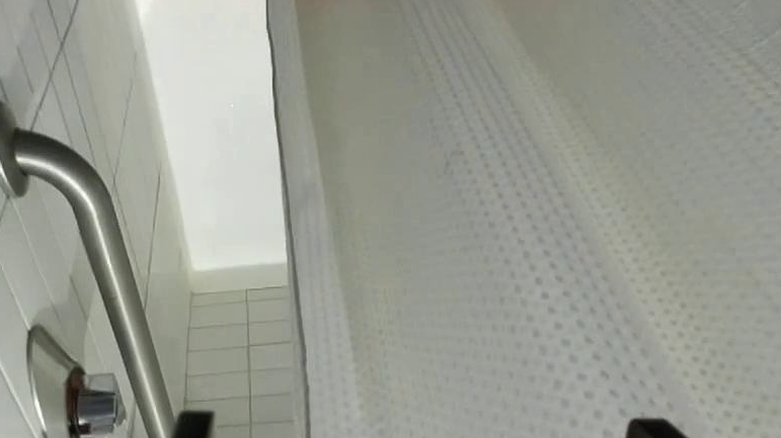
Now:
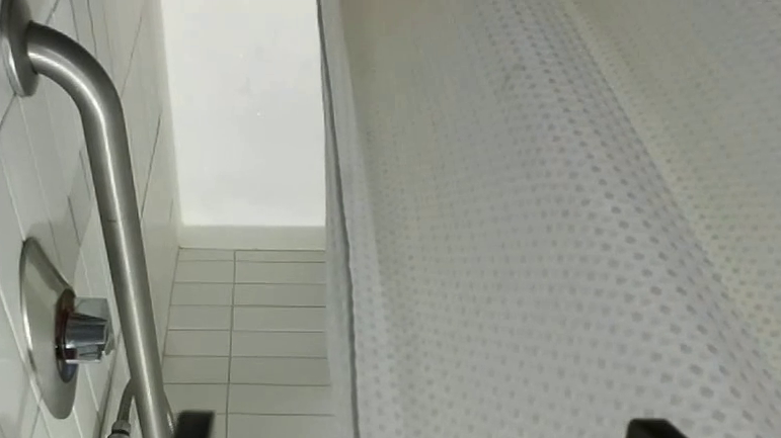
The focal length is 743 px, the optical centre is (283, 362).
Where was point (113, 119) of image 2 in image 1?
[104, 208]
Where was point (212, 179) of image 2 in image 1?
[217, 225]
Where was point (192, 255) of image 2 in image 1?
[206, 299]
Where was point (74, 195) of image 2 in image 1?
[76, 275]
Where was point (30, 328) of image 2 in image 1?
[42, 410]
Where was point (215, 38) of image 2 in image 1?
[206, 92]
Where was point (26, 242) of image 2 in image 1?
[32, 330]
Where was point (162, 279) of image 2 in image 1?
[177, 329]
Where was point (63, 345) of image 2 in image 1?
[76, 421]
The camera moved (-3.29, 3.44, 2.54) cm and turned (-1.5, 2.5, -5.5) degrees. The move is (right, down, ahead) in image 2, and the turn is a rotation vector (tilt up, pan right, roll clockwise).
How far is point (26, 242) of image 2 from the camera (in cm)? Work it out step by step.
Same point in image 1: (32, 330)
Lens distortion: small
Corrected for the turn = (32, 330) rotated by (1.5, -2.5, 5.5) degrees = (0, 284)
Parallax in y = 284 - 242 = 42 px
Pixels from centre = 284 - 362 = -78 px
Depth = (focal length · move down - pixels from centre · move ahead) / parallax = (743 · 3.44 - (-78) · 2.54) / 42 = (2555.92 - (-198.12)) / 42 = 2754.04 / 42 = 65.6 cm
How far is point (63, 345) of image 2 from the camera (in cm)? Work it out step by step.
Same point in image 1: (76, 421)
Lens distortion: small
Corrected for the turn = (76, 421) rotated by (1.5, -2.5, 5.5) degrees = (37, 380)
Parallax in y = 380 - 345 = 35 px
Pixels from centre = 380 - 362 = 18 px
Depth = (focal length · move down - pixels from centre · move ahead) / parallax = (743 · 3.44 - 18 · 2.54) / 35 = (2555.92 - 45.72) / 35 = 2510.2 / 35 = 71.7 cm
